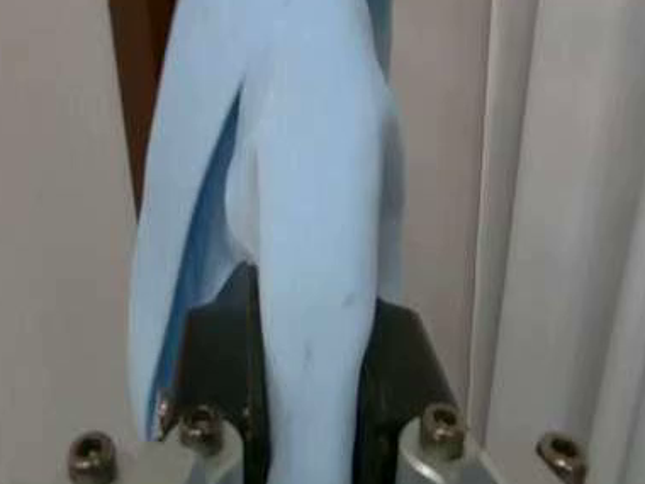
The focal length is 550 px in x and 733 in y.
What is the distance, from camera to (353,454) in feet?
0.333

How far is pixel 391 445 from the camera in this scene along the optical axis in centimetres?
9.6

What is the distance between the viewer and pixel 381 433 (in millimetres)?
96

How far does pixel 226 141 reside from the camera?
13.3cm

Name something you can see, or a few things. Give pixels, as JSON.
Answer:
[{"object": "shirt", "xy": [297, 206]}]
